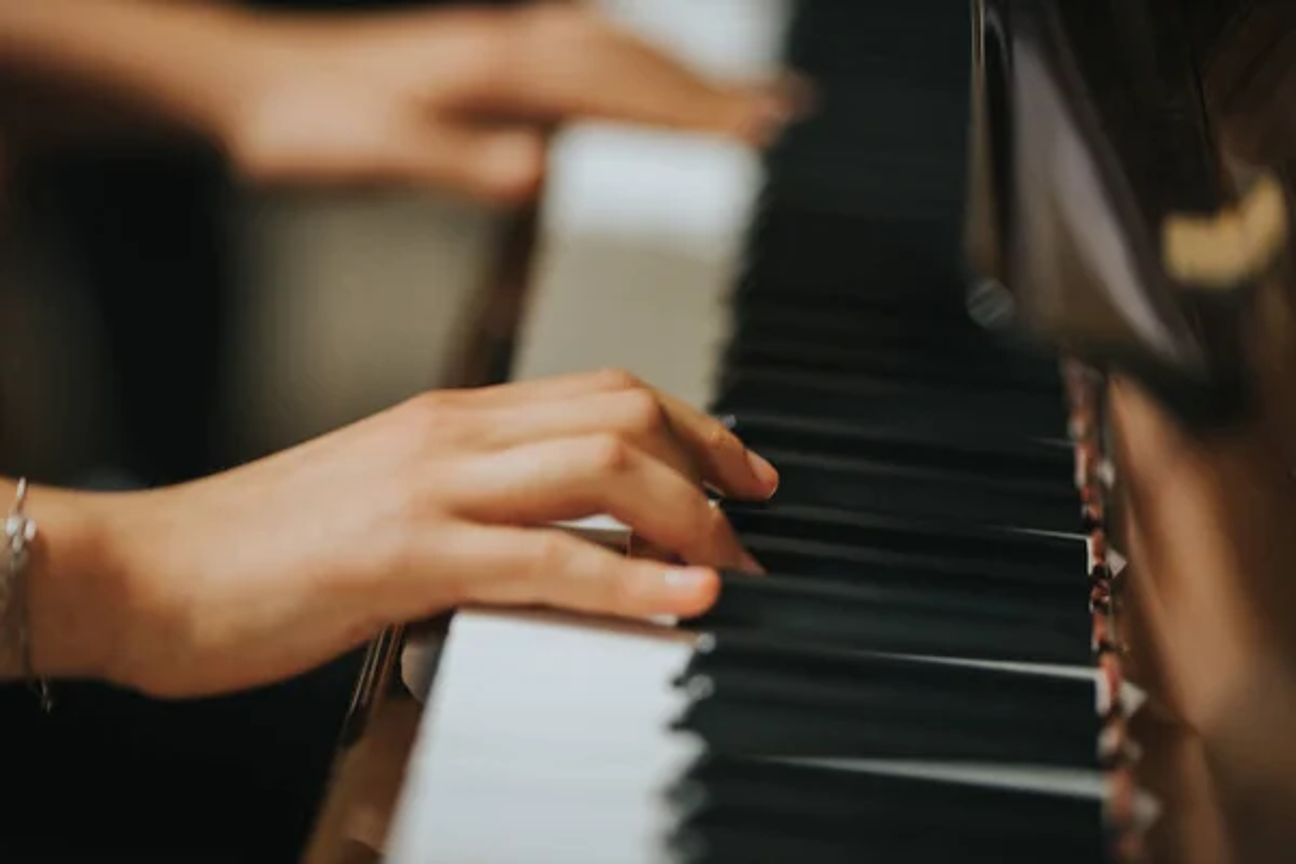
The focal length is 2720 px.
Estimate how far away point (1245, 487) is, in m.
0.667
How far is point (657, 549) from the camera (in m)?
0.650
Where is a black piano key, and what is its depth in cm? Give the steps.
Location: (882, 707)
Edge pixels: (683, 685), (1098, 724)
Size in pixels = sqrt((1098 - 683)^2 + (724 - 685)^2) = 417 px
Physical size: about 9.3 cm
Depth = focal length * physical size / size in pixels = 2720 * 9.3 / 417 = 60.7 cm
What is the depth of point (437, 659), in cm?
62.4
